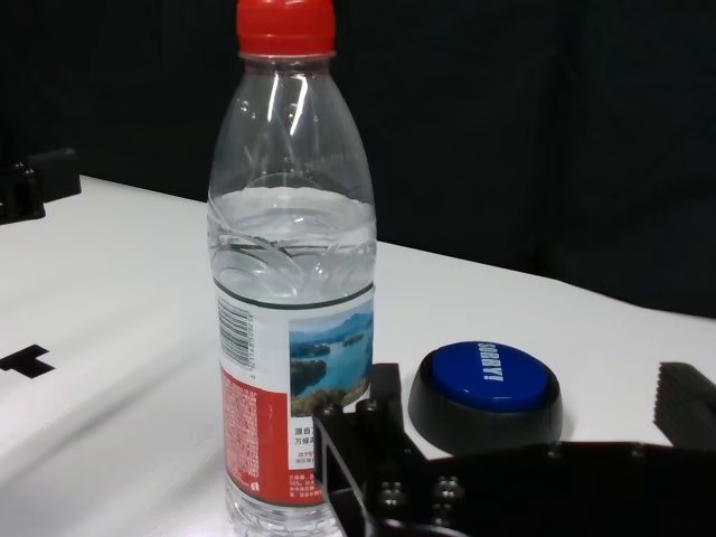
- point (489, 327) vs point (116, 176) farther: Point (116, 176).
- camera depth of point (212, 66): 65.6 centimetres.
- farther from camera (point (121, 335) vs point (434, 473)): Point (121, 335).
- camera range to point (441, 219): 63.7 centimetres.
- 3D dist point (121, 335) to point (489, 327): 26.7 centimetres.
